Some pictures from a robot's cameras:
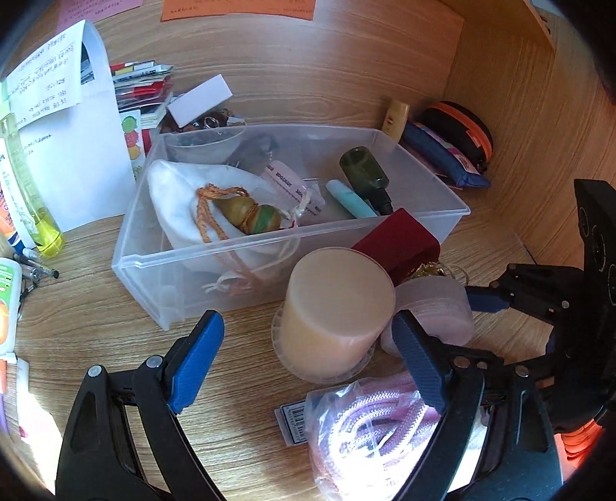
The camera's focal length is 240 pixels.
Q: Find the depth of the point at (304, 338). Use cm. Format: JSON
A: {"estimate_cm": 10.4}
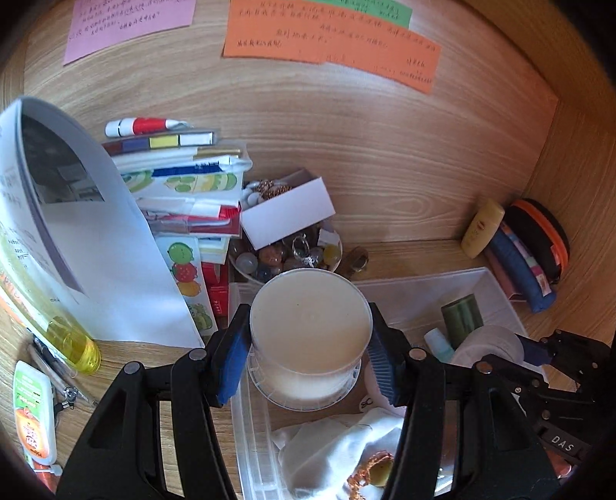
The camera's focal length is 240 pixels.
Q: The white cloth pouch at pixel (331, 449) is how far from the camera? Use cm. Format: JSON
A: {"estimate_cm": 7.4}
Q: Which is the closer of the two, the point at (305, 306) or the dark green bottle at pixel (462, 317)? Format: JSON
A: {"estimate": "point at (305, 306)"}
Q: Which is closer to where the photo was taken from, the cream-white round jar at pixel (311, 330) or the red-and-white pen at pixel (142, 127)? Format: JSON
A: {"estimate": "cream-white round jar"}
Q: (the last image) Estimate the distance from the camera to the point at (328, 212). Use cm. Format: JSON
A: {"estimate_cm": 18.5}
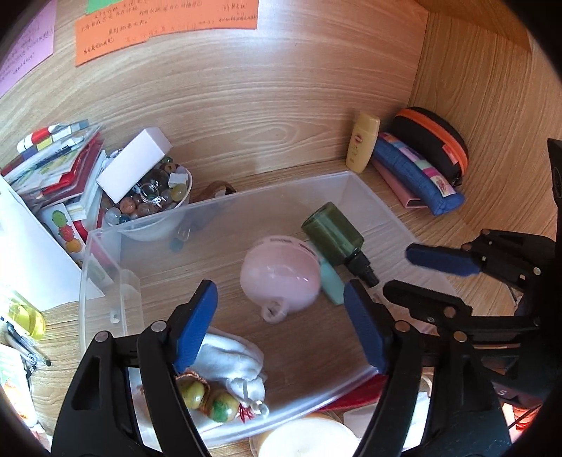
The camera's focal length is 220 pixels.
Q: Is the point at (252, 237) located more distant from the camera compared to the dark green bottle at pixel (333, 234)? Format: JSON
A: {"estimate": true}
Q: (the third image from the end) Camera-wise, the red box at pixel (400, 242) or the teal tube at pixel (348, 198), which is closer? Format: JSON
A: {"estimate": "red box"}
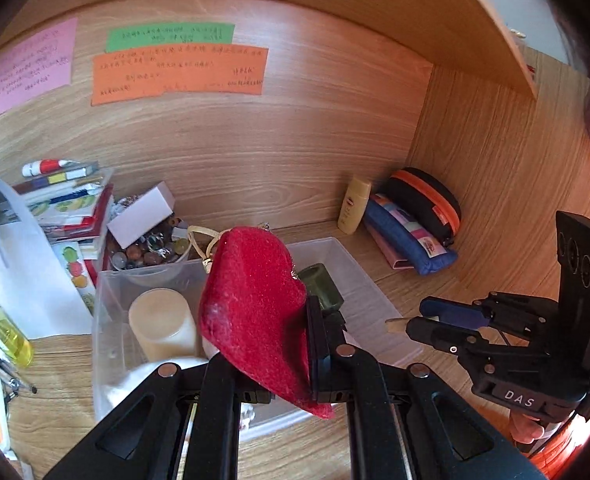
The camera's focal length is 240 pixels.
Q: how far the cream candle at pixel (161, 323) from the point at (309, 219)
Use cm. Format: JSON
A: {"estimate_cm": 31.5}
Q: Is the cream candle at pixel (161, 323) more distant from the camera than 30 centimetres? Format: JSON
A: {"estimate": false}
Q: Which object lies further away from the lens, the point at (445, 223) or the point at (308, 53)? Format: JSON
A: {"estimate": "point at (445, 223)"}
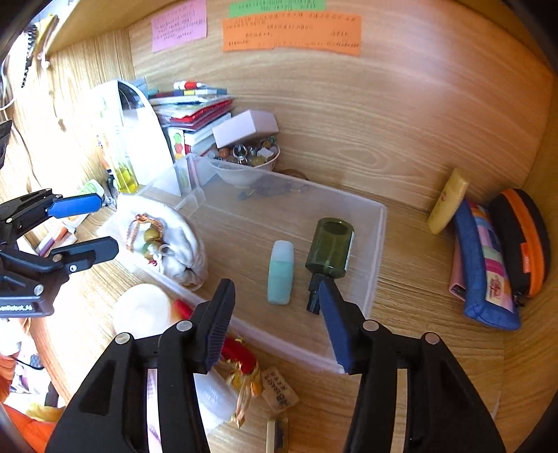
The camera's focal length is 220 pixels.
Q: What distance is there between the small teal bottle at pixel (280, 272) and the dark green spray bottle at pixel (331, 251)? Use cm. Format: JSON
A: {"estimate_cm": 5.5}
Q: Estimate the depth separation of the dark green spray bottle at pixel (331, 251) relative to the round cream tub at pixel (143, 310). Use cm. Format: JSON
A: {"estimate_cm": 7.0}
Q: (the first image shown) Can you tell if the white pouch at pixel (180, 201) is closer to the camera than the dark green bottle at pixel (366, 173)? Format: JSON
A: {"estimate": true}
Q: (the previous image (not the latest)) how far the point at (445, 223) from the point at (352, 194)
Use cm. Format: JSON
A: {"estimate_cm": 16.3}
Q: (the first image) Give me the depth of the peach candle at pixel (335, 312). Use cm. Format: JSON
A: {"estimate_cm": 10.1}
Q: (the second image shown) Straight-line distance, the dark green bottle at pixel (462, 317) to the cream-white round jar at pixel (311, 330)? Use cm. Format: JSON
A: {"estimate_cm": 18.6}
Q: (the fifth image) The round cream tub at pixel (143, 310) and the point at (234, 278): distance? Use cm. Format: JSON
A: {"estimate_cm": 11.0}
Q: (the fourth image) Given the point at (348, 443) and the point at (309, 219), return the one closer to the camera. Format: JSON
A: {"estimate": "point at (348, 443)"}
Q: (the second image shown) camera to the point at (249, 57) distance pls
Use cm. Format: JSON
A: {"estimate_cm": 14.5}
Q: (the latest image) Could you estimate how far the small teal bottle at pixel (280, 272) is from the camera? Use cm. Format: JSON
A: {"estimate_cm": 21.6}
